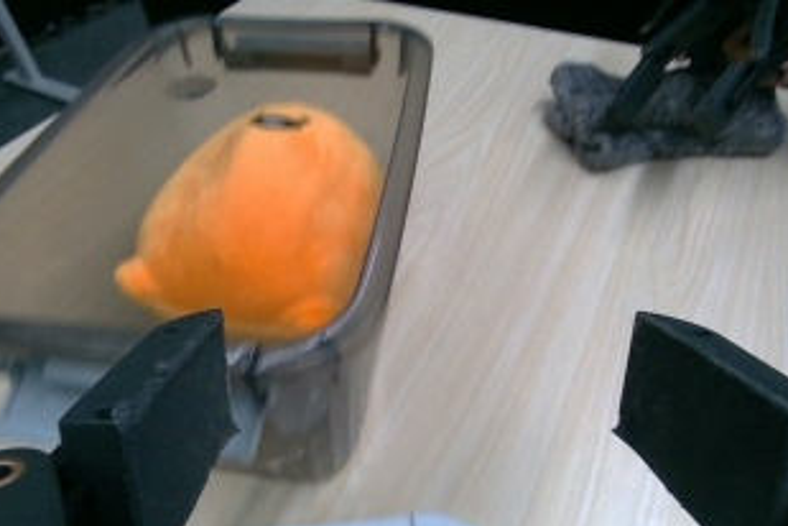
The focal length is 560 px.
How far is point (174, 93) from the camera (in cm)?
32.8
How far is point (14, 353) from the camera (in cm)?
17.3
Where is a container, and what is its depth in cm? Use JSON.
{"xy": [14, 294], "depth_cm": 21.7}
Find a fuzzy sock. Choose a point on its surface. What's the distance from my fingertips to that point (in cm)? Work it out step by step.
Where the fingertips would meet: pixel (424, 343), depth ≈ 11.4 cm
Fuzzy sock: pixel (664, 139), depth ≈ 41.9 cm
Forward = object depth − fingertip depth = 41.9 − 11.4 = 30.5 cm
Right of the fingertips ≈ 20.9 cm
Down from the fingertips ≈ -13.5 cm
Straight-line distance = √(forward² + right² + down²) = √(30.5² + 20.9² + (-13.5)²) = 39.4 cm
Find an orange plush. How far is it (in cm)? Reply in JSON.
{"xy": [263, 210], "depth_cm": 24.8}
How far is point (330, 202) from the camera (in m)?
0.262
